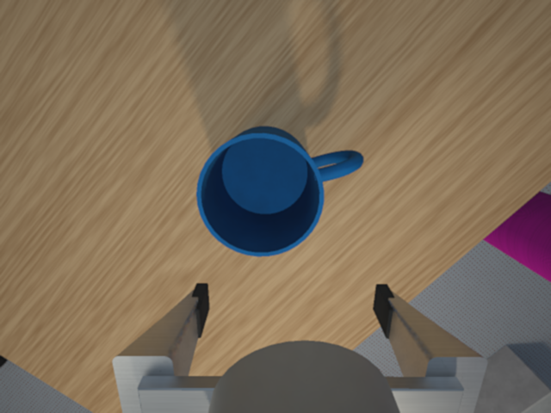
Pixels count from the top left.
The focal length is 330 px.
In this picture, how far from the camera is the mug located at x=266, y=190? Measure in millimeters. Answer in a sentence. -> The range from the camera to the mug located at x=266, y=190 is 304 mm.
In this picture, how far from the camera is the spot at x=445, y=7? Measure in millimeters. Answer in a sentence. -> The range from the camera to the spot at x=445, y=7 is 265 mm.
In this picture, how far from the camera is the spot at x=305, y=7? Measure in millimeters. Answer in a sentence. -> The range from the camera to the spot at x=305, y=7 is 265 mm.
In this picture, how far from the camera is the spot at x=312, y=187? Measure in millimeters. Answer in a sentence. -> The range from the camera to the spot at x=312, y=187 is 260 mm.
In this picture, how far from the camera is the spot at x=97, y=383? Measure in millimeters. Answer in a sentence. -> The range from the camera to the spot at x=97, y=383 is 373 mm.
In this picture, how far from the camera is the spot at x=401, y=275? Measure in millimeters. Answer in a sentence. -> The range from the camera to the spot at x=401, y=275 is 333 mm.
